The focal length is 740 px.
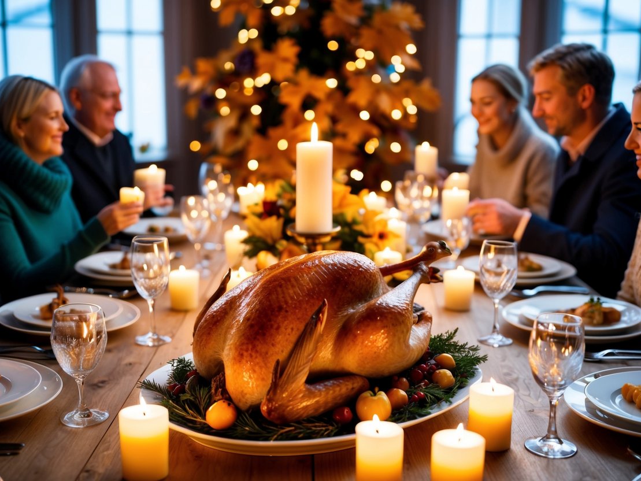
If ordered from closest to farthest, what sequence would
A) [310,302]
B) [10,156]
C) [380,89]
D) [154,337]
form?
1. [310,302]
2. [154,337]
3. [10,156]
4. [380,89]

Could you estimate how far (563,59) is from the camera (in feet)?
8.78

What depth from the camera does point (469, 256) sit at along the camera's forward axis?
2329 mm

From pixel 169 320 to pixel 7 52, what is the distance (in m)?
2.87

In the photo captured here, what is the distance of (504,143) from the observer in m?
3.44

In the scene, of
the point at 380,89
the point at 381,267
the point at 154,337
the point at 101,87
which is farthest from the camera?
the point at 380,89

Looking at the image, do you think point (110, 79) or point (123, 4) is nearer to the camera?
point (110, 79)

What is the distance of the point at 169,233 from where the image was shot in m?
2.57

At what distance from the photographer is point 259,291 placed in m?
1.07

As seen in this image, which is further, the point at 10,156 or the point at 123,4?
the point at 123,4

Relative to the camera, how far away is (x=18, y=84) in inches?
93.6

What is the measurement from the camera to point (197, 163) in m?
5.12

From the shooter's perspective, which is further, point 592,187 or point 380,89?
point 380,89

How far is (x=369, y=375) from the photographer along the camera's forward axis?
1.10m

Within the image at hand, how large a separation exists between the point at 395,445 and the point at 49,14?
4049 millimetres

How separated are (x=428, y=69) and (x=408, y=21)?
629mm

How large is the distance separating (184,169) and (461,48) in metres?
2.01

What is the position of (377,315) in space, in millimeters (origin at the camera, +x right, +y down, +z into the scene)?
(84, 110, 1090)

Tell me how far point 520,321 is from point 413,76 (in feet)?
11.7

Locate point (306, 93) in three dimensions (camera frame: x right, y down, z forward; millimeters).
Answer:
(-78, -833, 4215)

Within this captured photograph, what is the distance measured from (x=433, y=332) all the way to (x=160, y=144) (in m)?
3.81

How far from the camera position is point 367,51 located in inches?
171

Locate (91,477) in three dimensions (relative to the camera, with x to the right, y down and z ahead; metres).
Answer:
(-0.30, 0.31, 0.98)
